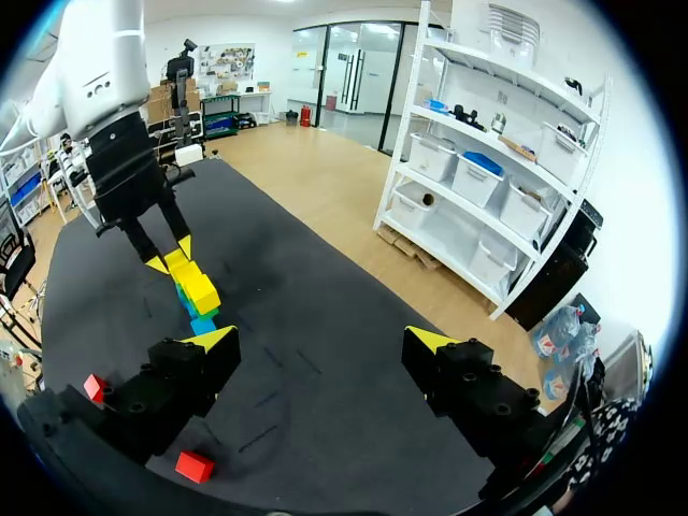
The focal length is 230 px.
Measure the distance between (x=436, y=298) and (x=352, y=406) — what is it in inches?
48.45

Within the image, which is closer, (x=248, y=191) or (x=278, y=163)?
(x=248, y=191)

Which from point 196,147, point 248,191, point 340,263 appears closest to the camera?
point 340,263

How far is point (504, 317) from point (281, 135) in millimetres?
3596

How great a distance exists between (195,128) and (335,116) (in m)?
2.31

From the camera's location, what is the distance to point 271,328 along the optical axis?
297 mm

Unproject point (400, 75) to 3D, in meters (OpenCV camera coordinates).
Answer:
(0.961, -2.368, 2.292)

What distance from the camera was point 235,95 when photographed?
9.176 ft

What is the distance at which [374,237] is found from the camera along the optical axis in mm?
1653

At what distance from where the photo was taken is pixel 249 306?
31.6cm

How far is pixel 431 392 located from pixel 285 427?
21.6 cm

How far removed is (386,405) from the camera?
230 millimetres

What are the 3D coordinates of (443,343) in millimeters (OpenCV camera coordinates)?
(48, 39, 82)

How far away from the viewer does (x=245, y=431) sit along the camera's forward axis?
186 millimetres

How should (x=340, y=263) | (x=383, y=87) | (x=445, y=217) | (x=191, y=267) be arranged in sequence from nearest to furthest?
1. (x=191, y=267)
2. (x=340, y=263)
3. (x=445, y=217)
4. (x=383, y=87)

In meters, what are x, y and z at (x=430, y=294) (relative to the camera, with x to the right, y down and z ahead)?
(0.628, 0.271, 1.299)

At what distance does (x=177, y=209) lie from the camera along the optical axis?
222mm

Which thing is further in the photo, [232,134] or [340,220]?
[232,134]

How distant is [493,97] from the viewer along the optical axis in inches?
37.68

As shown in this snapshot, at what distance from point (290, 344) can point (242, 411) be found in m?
0.11

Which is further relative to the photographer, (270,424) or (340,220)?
(340,220)

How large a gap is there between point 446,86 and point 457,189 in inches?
33.72

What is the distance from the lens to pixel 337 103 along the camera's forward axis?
3.30m
